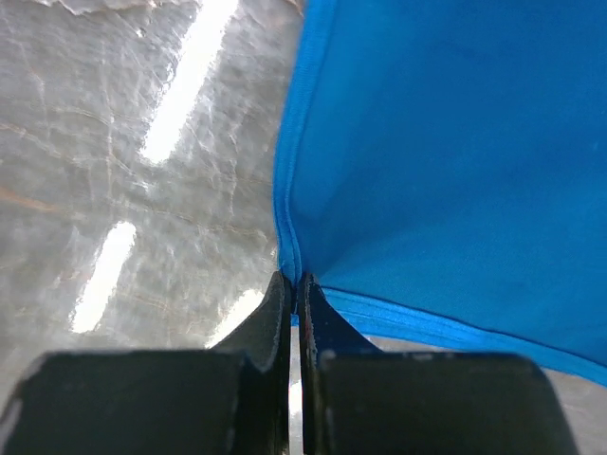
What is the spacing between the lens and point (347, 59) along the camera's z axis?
0.111 metres

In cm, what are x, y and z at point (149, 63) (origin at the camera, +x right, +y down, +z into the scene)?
(-4.9, -5.2, 11.7)

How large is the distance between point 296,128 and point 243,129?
18 millimetres

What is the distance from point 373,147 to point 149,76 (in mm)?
77

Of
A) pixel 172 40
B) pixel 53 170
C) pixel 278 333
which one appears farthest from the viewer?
pixel 53 170

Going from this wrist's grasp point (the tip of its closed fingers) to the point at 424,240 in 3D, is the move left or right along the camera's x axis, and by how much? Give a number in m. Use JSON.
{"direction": "right", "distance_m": 0.049}

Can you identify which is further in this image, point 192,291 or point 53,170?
point 192,291

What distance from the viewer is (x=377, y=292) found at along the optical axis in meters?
0.158

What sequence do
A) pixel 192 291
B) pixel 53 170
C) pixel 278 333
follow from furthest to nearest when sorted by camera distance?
pixel 192 291 → pixel 53 170 → pixel 278 333

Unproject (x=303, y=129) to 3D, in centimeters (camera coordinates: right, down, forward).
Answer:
(0.0, -3.3, 12.3)

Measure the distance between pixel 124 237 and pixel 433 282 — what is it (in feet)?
0.424

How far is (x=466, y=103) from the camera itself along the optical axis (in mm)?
115

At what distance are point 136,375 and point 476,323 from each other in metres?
0.164

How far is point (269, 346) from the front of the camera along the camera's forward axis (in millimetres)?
78

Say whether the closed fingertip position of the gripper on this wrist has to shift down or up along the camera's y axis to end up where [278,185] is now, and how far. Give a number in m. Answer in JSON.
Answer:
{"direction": "up", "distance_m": 0.036}

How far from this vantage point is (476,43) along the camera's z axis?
0.106 meters

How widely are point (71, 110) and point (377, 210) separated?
113 mm

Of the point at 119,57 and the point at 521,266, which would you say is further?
the point at 521,266

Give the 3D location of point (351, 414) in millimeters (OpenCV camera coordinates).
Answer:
(4, 16, 31)

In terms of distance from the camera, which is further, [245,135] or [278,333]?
[245,135]

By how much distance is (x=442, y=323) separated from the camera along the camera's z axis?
0.164m

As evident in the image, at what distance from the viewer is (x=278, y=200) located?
0.138 metres

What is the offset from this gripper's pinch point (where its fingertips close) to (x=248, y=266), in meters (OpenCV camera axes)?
(-0.021, -0.005, 0.008)

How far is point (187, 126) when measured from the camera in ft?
0.417

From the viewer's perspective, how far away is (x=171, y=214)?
146 millimetres

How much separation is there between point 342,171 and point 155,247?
8.5 centimetres

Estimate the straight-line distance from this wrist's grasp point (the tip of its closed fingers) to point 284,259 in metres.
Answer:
0.010
